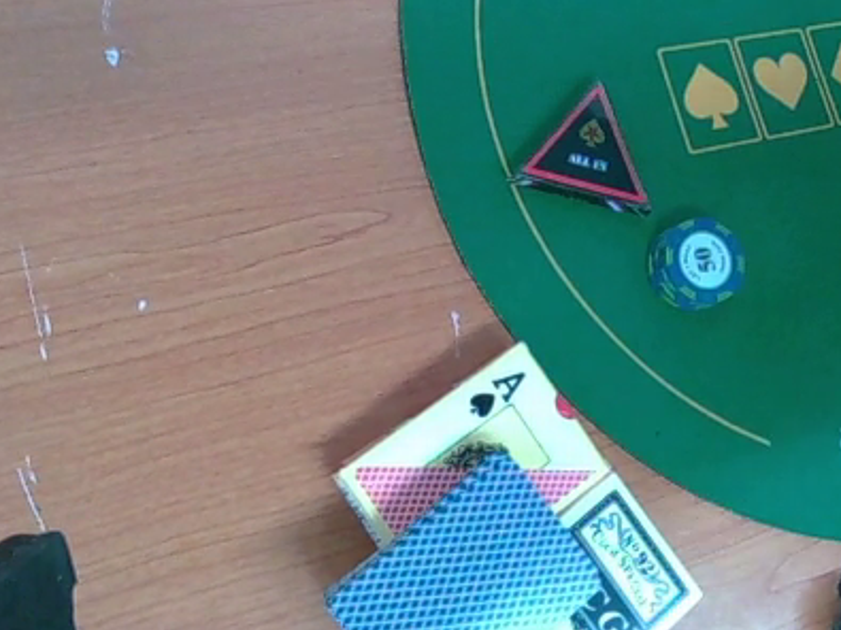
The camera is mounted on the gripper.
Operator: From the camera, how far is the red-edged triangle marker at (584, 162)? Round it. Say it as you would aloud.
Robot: fifteen inches
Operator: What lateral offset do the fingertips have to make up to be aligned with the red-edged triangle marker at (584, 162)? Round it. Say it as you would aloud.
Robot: two inches to the right
